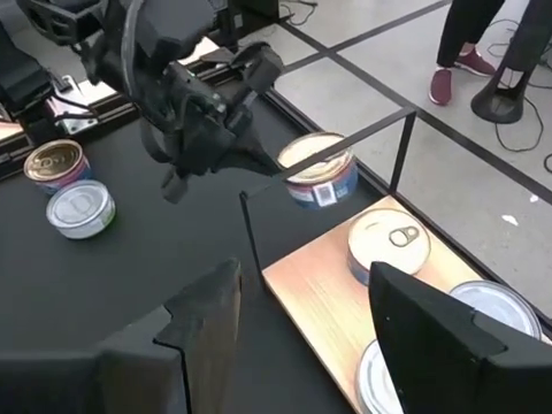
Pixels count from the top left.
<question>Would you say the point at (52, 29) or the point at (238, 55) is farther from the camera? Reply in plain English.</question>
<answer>The point at (238, 55) is deeper.</answer>
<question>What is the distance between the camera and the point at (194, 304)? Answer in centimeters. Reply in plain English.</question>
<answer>Roughly 7.4 centimetres from the viewpoint.</answer>
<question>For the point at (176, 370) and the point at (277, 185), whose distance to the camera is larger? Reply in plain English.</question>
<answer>The point at (277, 185).</answer>
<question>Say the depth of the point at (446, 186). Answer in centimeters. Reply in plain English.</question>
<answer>Around 160.8 centimetres.</answer>
